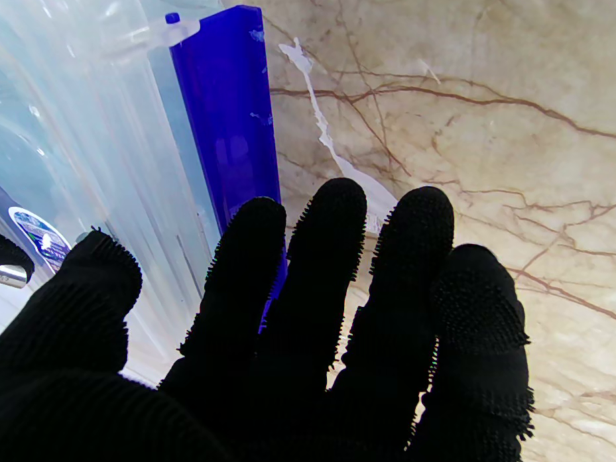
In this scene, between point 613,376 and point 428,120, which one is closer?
point 428,120

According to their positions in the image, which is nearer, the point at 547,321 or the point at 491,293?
the point at 491,293

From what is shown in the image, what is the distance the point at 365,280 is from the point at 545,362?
0.083 meters

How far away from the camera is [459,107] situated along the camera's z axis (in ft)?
0.382

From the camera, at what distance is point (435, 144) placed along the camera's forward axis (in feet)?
0.414

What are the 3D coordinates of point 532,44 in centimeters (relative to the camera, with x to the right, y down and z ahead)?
(5.6, -4.7, 10.1)

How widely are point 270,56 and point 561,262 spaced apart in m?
0.124

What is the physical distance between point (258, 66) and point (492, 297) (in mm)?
108

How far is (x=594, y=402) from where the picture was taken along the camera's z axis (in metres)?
0.171

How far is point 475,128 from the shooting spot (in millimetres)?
119

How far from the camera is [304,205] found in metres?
0.169

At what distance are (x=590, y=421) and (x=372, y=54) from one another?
7.59 inches

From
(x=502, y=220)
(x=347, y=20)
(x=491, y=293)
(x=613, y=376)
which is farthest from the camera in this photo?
(x=613, y=376)

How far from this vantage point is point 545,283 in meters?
0.143

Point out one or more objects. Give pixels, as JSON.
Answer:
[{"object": "blue latch", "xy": [230, 120]}]

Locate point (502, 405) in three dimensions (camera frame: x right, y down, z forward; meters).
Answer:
(0.046, 0.042, 0.090)

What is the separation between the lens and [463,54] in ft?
0.353

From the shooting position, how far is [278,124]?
14.8 cm
